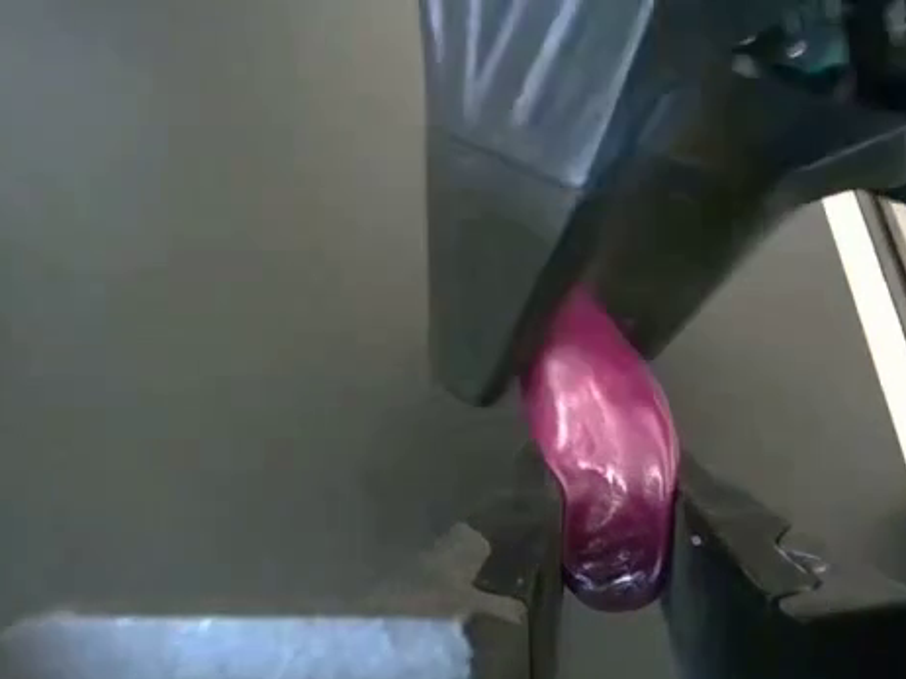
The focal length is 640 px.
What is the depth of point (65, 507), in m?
0.12
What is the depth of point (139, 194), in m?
0.16
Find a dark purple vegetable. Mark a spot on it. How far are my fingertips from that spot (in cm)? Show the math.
Where the fingertips would meet: at (608, 470), depth ≈ 11.0 cm
Dark purple vegetable: at (599, 441), depth ≈ 7.7 cm
Forward = object depth - fingertip depth = 7.7 - 11.0 = -3.3 cm
Right of the fingertips ≈ -0.4 cm
Down from the fingertips ≈ -0.9 cm
Total distance = √(forward² + right² + down²) = √((-3.3)² + (-0.4)² + (-0.9)²) = 3.4 cm
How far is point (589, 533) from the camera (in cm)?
7.7
